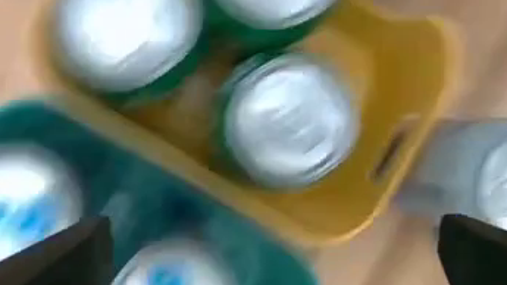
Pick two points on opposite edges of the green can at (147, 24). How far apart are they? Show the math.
Actual size ≈ 6.0 cm
Opposite edges: (56, 24), (202, 24)
Size in pixels = 202 - 56 = 146 px
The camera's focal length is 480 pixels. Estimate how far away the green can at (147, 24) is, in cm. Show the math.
Depth = focal length · actual size / size in pixels = 480 · 6.0 / 146 = 19.7 cm
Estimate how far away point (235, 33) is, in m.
0.212
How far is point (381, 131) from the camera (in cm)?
30.2
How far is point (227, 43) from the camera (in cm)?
22.2
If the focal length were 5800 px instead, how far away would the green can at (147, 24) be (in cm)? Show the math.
Depth = focal length · actual size / size in pixels = 5800 · 6.0 / 146 = 238.4 cm
